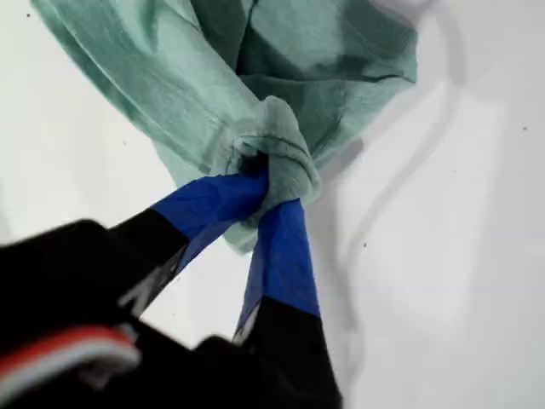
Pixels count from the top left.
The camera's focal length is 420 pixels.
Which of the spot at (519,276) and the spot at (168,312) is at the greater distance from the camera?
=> the spot at (168,312)
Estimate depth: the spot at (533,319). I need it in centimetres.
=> 24.2 cm
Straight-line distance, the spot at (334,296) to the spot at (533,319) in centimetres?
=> 11.4 cm
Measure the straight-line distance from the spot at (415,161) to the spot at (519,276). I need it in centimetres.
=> 8.8 cm
